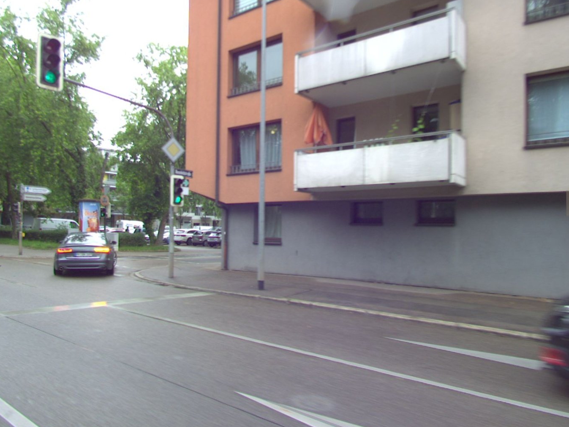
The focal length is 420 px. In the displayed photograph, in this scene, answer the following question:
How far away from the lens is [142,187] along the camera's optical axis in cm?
3453

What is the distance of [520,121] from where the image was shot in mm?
9950

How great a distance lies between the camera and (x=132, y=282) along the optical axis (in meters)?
12.5

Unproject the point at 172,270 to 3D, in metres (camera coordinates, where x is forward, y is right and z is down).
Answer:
(16.01, -4.33, 2.13)

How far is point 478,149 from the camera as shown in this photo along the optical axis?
1040 cm

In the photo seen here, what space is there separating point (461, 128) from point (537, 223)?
9.31 feet

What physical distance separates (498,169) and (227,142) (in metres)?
8.64

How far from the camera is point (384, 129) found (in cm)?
1277

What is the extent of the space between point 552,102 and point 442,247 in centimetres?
400

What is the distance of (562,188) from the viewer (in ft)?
31.1

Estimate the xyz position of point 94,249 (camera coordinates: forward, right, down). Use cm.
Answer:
(1287, -600, 111)

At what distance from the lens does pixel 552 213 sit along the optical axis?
32.4ft

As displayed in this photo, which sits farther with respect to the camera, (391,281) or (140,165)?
(140,165)

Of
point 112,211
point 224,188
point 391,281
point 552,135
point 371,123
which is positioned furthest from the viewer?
point 112,211

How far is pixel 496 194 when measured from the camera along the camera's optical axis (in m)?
10.5

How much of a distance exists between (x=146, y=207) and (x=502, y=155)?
88.5 ft

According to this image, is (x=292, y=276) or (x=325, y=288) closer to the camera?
(x=325, y=288)

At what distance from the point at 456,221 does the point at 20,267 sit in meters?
16.2

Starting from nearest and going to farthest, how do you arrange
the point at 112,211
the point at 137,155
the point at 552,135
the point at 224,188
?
1. the point at 552,135
2. the point at 224,188
3. the point at 112,211
4. the point at 137,155

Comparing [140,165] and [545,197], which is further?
[140,165]

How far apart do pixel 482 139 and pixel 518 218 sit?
199 cm

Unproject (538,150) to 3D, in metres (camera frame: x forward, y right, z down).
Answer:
(9.72, 5.57, -1.34)

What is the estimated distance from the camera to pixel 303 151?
1241 centimetres
